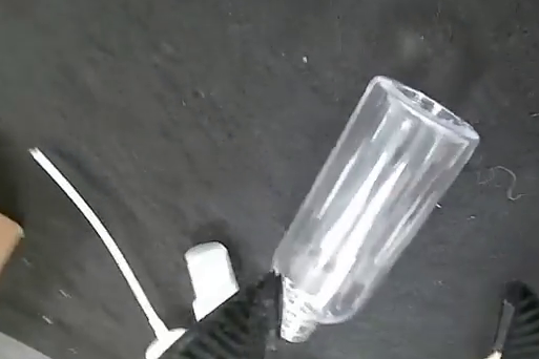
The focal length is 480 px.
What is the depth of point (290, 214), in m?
0.203
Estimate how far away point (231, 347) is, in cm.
10.4
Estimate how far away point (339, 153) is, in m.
0.187
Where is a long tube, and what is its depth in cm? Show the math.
Position in the image: (103, 234)
Opposite edges: (41, 151), (167, 335)
Size in pixels = √((167 − 41)² + (335 − 151)²) = 223 px
True size ≈ 9.9 cm
Distance from the camera = focal length × true size ÷ size in pixels = 480 × 9.9 ÷ 223 = 21.3 cm
